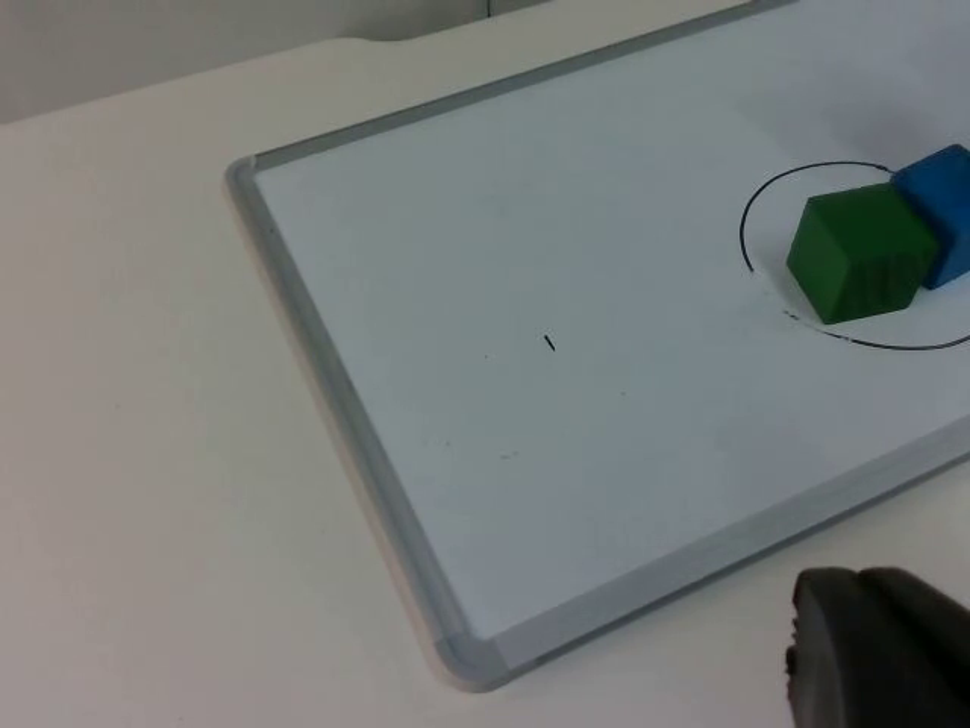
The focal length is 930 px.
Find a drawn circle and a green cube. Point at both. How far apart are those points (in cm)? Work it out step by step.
Drawn circle: at (931, 307), depth ~ 51.5 cm
Green cube: at (864, 251), depth ~ 48.1 cm
Difference across the image ~ 5.7 cm
Depth difference = 51.5 - 48.1 = 3.4 cm
Distance = sqrt(difference across the image**2 + depth difference**2) = sqrt(5.7**2 + 3.4**2) = 6.6 cm
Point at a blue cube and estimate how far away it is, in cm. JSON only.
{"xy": [934, 185], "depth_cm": 50.2}
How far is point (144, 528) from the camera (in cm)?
44.7
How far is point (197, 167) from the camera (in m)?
0.628
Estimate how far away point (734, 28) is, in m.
0.706
